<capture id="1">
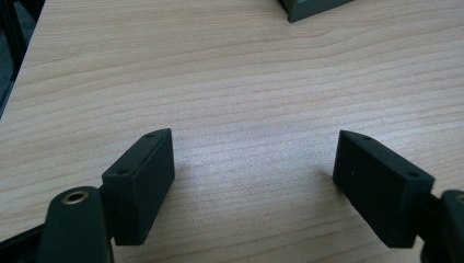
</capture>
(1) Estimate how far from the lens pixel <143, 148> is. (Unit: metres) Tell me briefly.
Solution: About 0.074 m.
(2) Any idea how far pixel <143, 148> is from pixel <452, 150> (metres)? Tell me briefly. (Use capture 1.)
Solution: Roughly 0.142 m.
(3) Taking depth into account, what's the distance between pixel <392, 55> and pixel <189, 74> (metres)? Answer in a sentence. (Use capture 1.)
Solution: That's roughly 0.124 m.
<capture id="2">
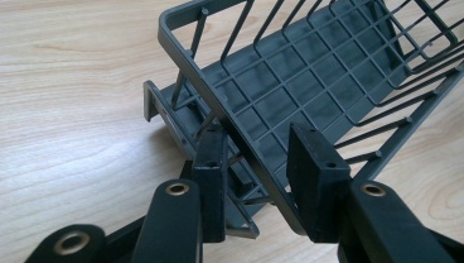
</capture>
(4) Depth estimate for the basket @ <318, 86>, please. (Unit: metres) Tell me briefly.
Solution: Looks like 0.203 m.
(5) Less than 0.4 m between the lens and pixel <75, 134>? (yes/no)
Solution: yes
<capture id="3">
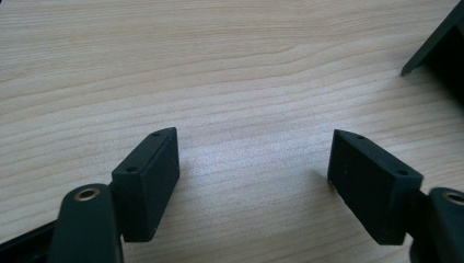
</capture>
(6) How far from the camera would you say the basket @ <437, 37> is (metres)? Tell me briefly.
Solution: 0.117 m from the camera.
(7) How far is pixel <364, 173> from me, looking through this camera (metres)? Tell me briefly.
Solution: Depth: 0.072 m.
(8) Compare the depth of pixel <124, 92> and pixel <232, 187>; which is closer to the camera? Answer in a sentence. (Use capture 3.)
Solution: The closer one is pixel <232, 187>.
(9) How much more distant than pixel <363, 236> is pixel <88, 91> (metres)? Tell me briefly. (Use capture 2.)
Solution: 0.139 m farther.
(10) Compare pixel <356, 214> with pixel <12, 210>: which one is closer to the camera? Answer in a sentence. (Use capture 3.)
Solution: Pixel <356, 214> is the nearer one.
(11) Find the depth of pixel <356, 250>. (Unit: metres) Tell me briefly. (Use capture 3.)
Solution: Depth: 0.097 m.
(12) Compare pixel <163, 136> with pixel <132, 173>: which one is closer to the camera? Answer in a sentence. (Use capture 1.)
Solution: It's pixel <132, 173>.
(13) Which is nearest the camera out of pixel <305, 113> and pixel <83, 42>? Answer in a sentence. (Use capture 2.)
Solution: The closer one is pixel <305, 113>.
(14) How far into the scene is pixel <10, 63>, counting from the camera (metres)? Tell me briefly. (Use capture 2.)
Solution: Around 0.196 m.
